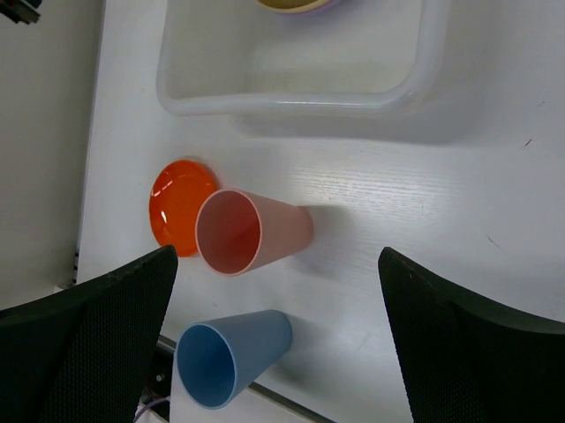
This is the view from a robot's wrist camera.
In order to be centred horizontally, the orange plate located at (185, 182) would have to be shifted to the right.
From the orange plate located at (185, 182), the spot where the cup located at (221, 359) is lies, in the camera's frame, 82 mm to the right, 221 mm down and 134 mm back.
